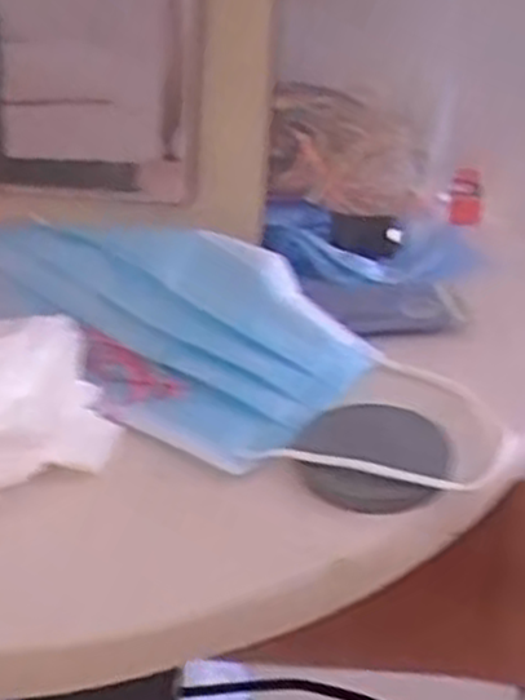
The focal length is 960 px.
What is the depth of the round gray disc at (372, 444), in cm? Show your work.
Opposite edges: (289, 447), (451, 448)
Actual size: about 5.0 cm
Apparent size = sqrt((451 - 289)^2 + (448 - 447)^2) = 162 px
Distance from the camera = focal length * actual size / apparent size = 960 * 5.0 / 162 = 29.6 cm
